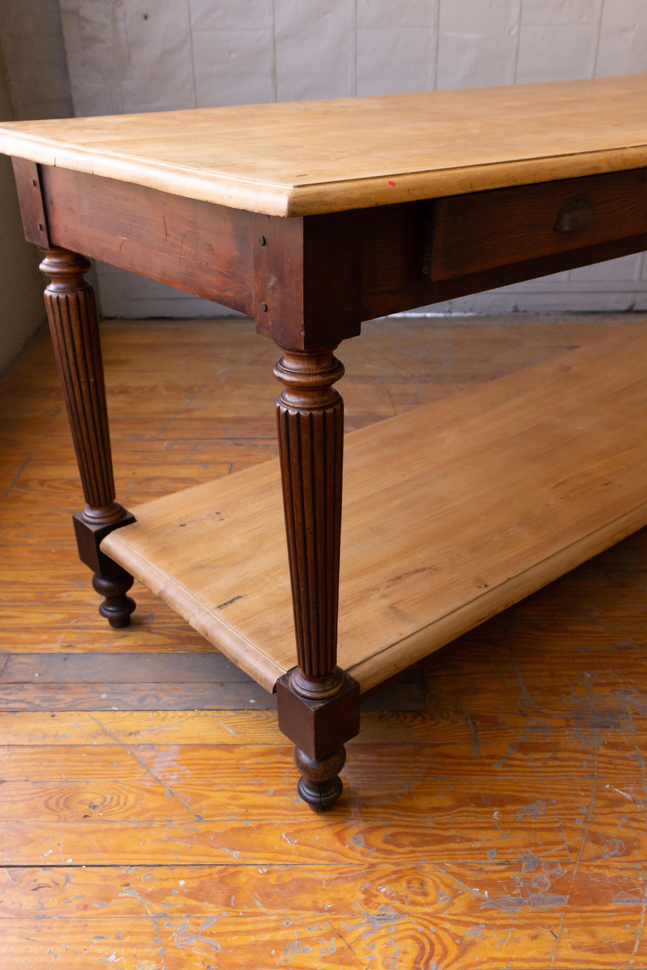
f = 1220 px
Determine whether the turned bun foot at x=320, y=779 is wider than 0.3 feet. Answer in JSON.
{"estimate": false}
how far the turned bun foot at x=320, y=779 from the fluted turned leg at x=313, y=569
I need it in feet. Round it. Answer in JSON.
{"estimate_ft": 1}
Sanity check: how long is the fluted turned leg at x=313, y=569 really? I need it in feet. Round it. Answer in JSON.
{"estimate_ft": 2}
